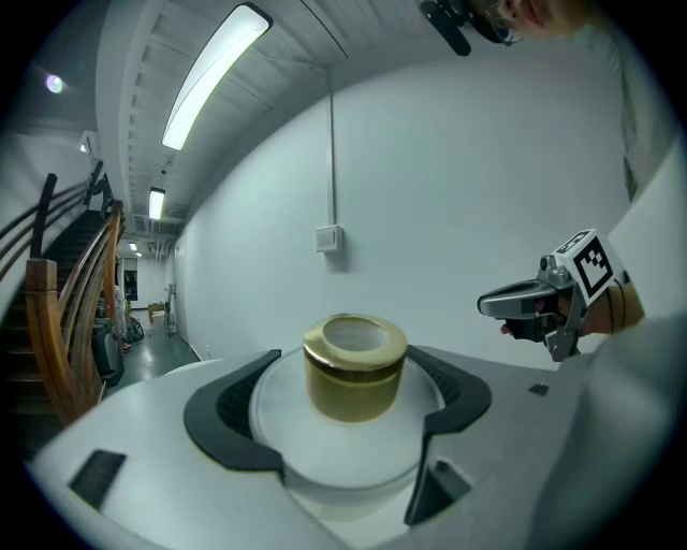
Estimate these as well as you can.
From the camera, how far is the spot at pixel x=443, y=344? Use cm.
Approximately 39.3 cm.
Next, the distance between the spot at pixel x=448, y=231 and the spot at pixel x=301, y=305. Use cm.
Around 59.1 cm.
How far is the spot at pixel x=218, y=213 to the spot at pixel x=230, y=277? Use cm.
Estimated: 69.6 cm.
I'd like the distance from the camera to the spot at pixel x=230, y=277. Use cm.
Its depth is about 102.5 cm.
How far is the spot at pixel x=368, y=167 from me, looking through this camera? Use cm.
51.1 cm or so.
distance camera the spot at pixel x=349, y=124
Use cm.
Estimated at 55.0 cm.
Could you tell me how far apart the spot at pixel x=368, y=167 and the spot at pixel x=349, y=124 really are? Use cm.
Estimated: 27.7 cm.
depth from camera for the spot at pixel x=301, y=305
Use cm.
Close to 65.8 cm.
